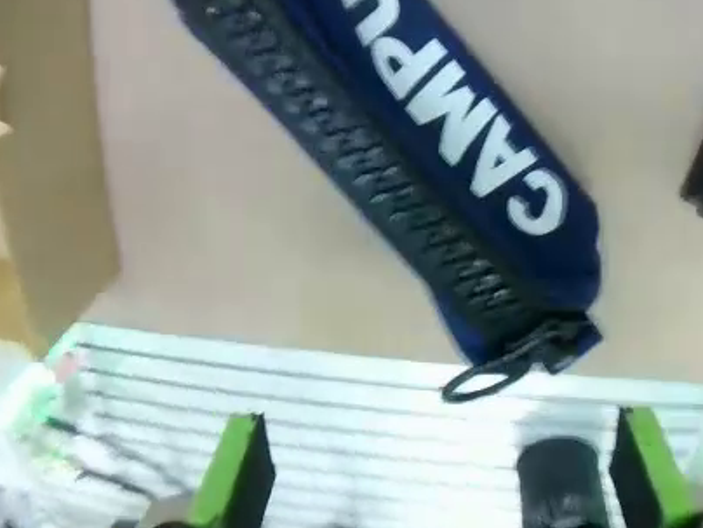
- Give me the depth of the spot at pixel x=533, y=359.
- about 218 mm
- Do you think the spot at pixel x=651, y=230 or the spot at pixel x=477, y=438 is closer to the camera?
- the spot at pixel x=651, y=230
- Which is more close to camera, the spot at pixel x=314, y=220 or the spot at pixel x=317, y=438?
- the spot at pixel x=314, y=220
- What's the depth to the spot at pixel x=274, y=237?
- about 310 mm
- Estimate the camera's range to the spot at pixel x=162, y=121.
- about 290 mm
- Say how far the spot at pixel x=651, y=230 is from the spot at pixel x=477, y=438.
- about 314 mm
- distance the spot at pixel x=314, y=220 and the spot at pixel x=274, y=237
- about 24 mm
